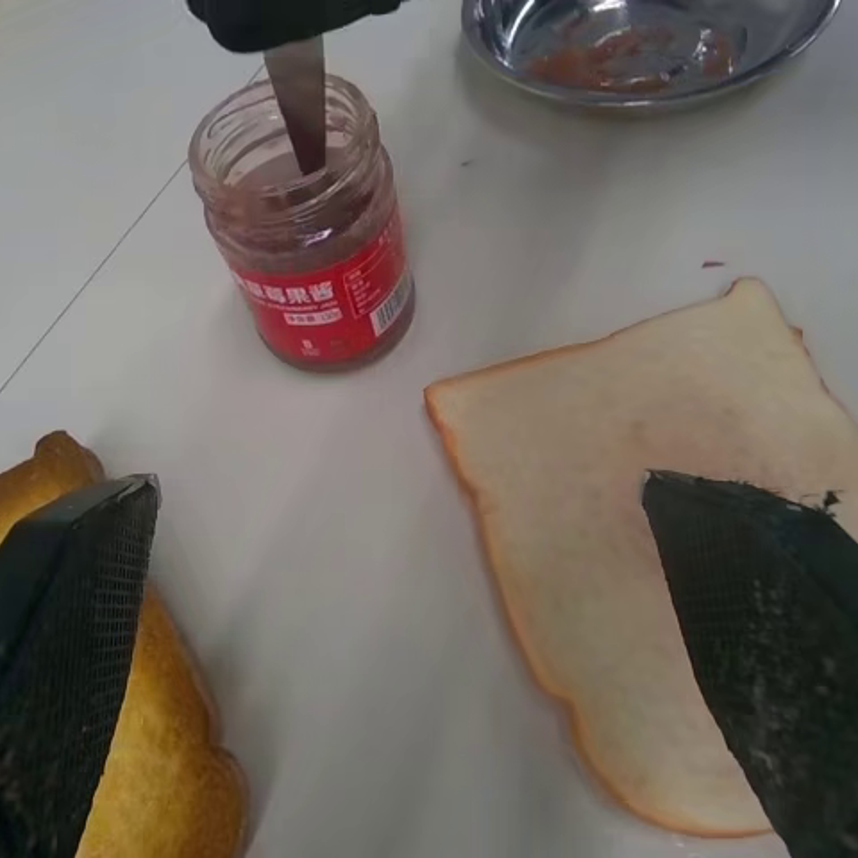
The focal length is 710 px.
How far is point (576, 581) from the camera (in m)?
0.188
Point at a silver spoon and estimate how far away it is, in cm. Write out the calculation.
Location: (301, 111)
Edge pixels: (280, 108), (326, 104)
Span in pixels = sqrt((326 - 280)^2 + (108 - 104)^2) = 46 px
True span ≈ 1.2 cm
Depth = focal length * true span / span in pixels = 710 * 1.2 / 46 = 18.5 cm
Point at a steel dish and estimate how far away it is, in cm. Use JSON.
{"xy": [649, 45], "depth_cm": 29.4}
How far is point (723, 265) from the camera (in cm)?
23.8
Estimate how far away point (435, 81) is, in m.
0.321
